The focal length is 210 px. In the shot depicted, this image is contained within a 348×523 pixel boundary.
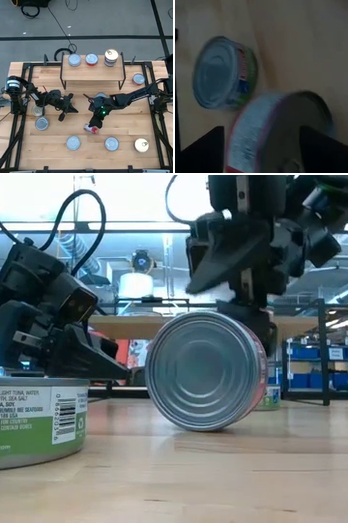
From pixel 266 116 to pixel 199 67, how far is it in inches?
6.55

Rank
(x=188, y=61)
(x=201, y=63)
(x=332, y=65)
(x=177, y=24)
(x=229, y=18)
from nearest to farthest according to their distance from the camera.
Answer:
(x=332, y=65) < (x=201, y=63) < (x=229, y=18) < (x=188, y=61) < (x=177, y=24)

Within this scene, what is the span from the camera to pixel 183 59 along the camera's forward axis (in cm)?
36.0

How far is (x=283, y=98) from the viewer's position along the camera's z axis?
123 millimetres

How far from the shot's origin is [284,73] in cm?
20.8

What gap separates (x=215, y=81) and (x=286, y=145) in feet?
0.441

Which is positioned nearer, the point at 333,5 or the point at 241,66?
the point at 333,5

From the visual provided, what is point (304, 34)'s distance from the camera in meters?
0.200

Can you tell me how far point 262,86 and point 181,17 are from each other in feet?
0.865

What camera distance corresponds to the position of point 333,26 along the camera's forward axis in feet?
0.598

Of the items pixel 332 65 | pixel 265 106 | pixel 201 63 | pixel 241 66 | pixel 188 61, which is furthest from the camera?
pixel 188 61

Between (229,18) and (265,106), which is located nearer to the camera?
(265,106)

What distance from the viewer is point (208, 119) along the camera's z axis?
28.1cm

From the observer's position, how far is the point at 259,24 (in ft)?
0.799

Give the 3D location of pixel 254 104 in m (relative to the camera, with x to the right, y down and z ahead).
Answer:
(-0.004, 0.011, 0.129)

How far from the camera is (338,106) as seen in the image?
16.8 cm

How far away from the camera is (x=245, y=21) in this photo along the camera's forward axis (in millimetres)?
260

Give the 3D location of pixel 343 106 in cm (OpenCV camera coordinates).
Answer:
(6.3, 1.5, 16.6)

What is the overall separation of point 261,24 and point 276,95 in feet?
0.441

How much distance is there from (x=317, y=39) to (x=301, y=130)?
0.114m

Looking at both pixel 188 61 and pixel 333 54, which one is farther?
pixel 188 61

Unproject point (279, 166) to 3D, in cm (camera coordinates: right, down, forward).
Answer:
(1.0, 4.4, 11.3)

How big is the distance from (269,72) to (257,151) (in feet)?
0.410
